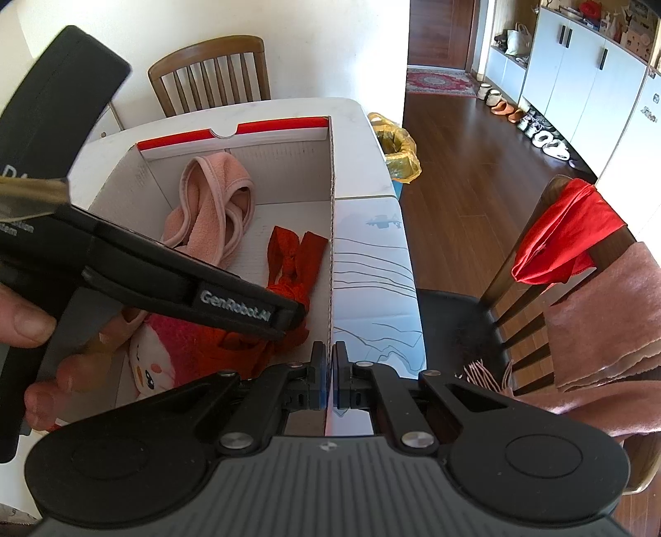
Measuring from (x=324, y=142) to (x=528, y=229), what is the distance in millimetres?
354

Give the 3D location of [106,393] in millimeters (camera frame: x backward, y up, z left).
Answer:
(-197, -100, 187)

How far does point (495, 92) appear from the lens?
1827 mm

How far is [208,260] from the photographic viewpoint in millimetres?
241

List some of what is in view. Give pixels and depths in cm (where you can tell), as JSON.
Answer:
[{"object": "wooden chair", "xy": [210, 70], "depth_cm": 89.0}, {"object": "open white cardboard box", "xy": [326, 215]}]

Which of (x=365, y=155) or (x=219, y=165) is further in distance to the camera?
(x=365, y=155)

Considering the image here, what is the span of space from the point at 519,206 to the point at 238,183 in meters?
1.483

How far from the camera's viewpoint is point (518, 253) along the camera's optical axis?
40.6 cm

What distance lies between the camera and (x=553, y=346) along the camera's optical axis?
0.352 metres

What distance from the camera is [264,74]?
0.894 meters

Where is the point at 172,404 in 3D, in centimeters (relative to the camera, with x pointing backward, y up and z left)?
(-6.8, -3.3, 4.0)

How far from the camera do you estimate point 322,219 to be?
30.7 centimetres

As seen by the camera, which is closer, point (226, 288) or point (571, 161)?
point (226, 288)

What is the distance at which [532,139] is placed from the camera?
1.599 metres

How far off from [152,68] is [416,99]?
176.3cm

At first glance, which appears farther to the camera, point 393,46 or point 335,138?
point 393,46

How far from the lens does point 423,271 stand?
111.9cm

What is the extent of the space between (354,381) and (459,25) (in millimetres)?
3063
